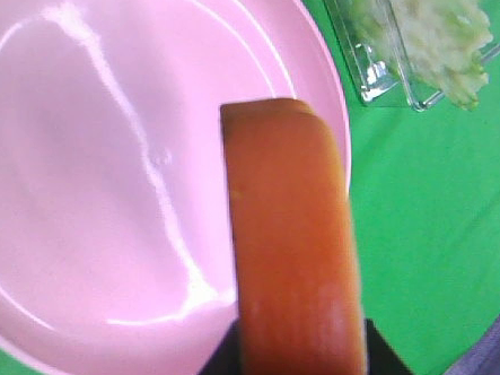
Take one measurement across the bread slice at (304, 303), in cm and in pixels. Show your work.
True size ≈ 1.8 cm
Edges: (239, 308), (359, 299)
Size in pixels = √((359 - 239)² + (308 - 299)²) = 120 px
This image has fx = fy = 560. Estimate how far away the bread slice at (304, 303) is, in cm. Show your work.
Depth = focal length · true size / size in pixels = 560 · 1.8 / 120 = 8.4 cm
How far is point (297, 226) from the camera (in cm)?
8.3
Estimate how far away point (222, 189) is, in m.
0.289
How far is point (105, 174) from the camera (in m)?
0.251
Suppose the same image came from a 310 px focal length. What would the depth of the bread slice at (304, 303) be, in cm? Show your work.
Depth = focal length · true size / size in pixels = 310 · 1.8 / 120 = 4.7 cm
